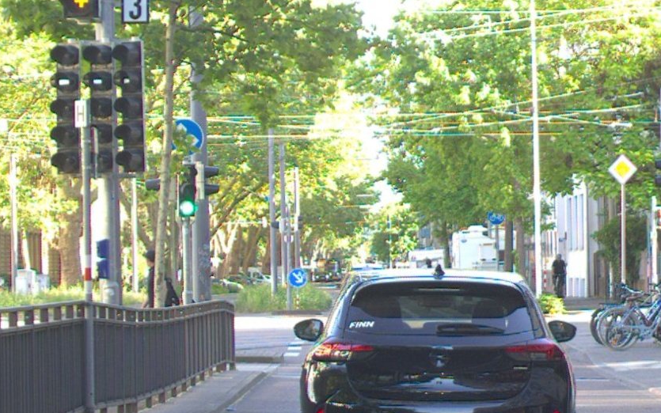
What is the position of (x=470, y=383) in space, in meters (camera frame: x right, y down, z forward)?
(0.82, 1.03, 15.84)

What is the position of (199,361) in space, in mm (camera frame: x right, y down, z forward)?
(-1413, 1663, 29253)

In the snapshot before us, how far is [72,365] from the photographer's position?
19162mm

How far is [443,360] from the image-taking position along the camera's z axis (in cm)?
1582

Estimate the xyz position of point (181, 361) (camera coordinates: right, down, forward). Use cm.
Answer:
(-149, 155, 2735)

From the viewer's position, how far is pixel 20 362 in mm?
16818

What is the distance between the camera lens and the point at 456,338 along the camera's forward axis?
15.9 m

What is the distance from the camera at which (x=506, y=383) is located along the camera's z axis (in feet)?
51.7

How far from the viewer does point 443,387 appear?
51.8ft

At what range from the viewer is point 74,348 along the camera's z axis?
19.2 meters

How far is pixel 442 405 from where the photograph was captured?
1574cm

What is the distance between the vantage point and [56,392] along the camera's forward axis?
18.3 meters
